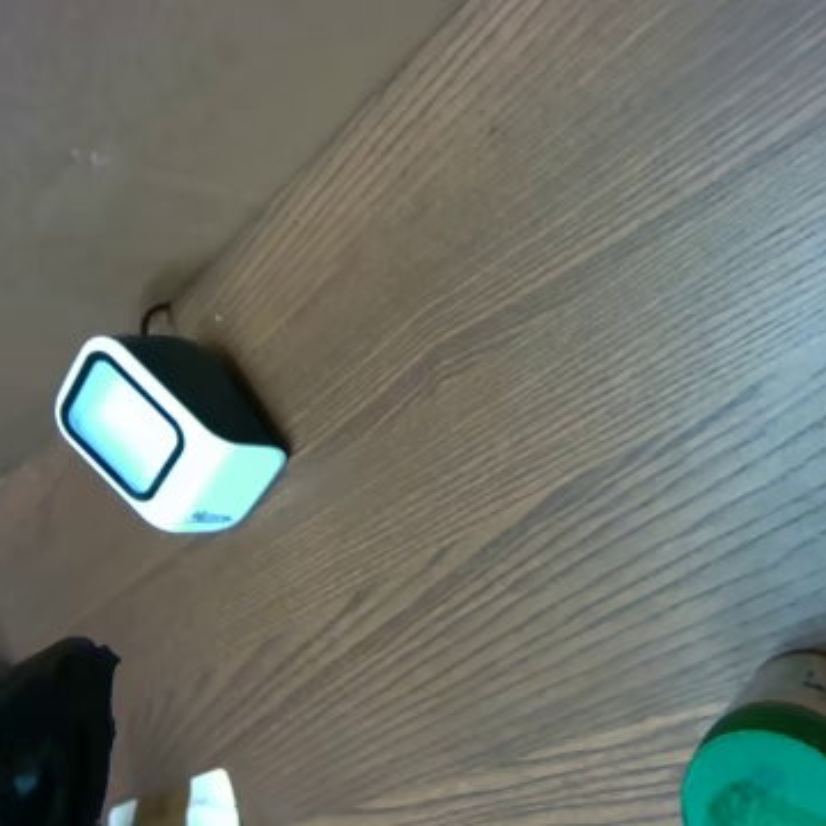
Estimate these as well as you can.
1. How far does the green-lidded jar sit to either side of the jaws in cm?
right 9.0 centimeters
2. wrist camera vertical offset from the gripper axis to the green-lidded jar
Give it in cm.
down 13.8 centimeters
